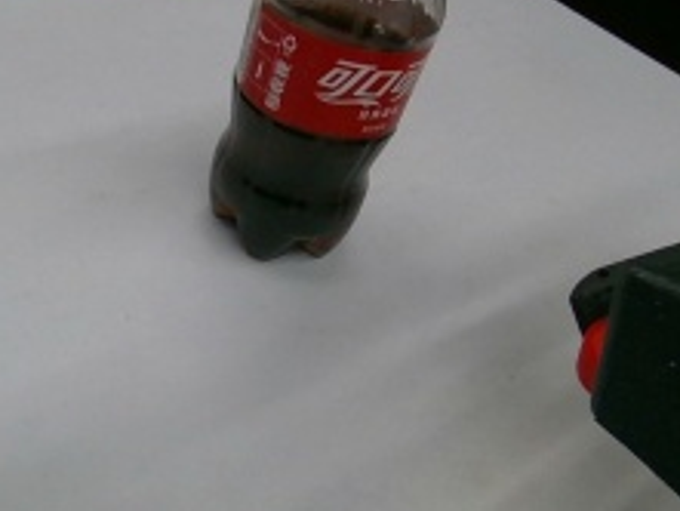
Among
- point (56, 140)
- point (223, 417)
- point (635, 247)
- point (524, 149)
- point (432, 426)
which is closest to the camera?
point (223, 417)

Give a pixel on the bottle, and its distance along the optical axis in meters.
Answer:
[321, 96], 0.217 meters

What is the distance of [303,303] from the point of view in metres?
0.261

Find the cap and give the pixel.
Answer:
(592,355)

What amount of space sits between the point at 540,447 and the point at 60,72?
272 millimetres

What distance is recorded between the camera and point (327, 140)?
0.228 metres

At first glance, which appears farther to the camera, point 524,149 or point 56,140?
point 524,149

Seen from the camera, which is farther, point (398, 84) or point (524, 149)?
point (524, 149)

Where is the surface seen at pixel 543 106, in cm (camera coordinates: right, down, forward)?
(12.2, -9.2, 44.3)

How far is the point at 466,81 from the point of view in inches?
17.21

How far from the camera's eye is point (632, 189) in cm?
40.2

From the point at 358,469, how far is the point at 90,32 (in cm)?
27.3

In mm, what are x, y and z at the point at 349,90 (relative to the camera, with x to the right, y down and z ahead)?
(2, -52, 215)

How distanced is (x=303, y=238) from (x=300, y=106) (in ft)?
0.194

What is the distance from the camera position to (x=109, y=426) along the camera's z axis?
198mm

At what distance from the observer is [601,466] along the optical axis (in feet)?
0.830

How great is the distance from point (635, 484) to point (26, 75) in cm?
31.1

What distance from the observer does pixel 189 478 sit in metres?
0.196

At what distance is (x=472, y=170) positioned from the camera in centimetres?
36.6
